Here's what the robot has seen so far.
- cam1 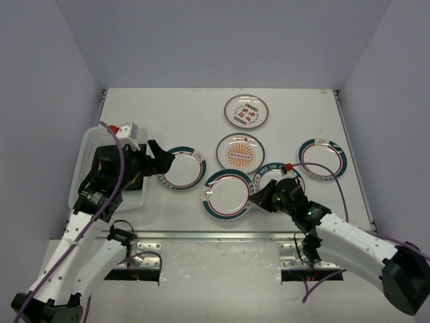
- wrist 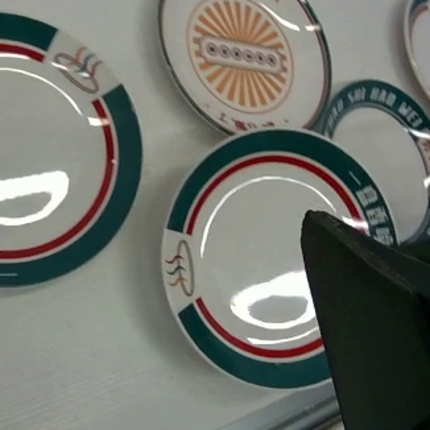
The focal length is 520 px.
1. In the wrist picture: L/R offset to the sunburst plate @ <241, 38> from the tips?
7.9 cm to the right
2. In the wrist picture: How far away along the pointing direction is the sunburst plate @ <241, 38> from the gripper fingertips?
32.4 cm
